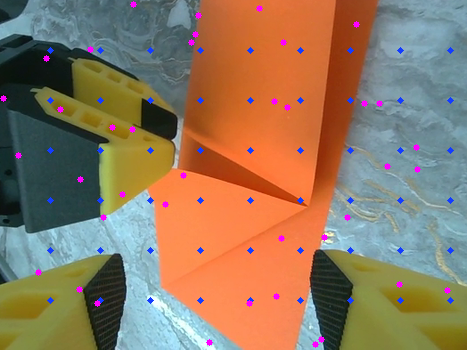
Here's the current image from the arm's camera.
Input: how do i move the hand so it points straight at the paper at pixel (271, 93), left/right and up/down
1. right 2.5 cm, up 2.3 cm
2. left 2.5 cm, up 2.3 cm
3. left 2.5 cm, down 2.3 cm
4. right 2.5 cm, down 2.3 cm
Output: 1
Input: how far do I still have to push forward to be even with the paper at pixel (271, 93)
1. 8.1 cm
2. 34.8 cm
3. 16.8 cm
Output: 1
